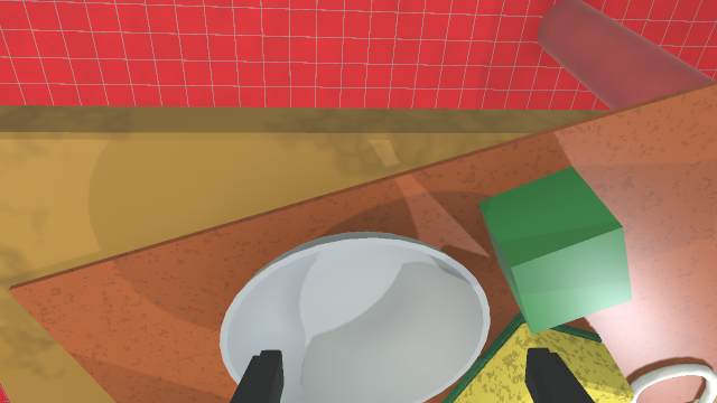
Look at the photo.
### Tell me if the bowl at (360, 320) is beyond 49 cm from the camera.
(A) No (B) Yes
A

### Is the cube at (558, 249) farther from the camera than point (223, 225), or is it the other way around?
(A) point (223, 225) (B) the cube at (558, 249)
A

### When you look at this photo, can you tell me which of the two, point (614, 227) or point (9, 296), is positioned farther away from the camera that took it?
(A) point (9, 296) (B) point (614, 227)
A

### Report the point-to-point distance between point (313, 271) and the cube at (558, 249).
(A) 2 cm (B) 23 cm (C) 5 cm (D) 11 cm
D

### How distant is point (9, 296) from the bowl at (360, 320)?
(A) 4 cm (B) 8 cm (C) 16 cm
C

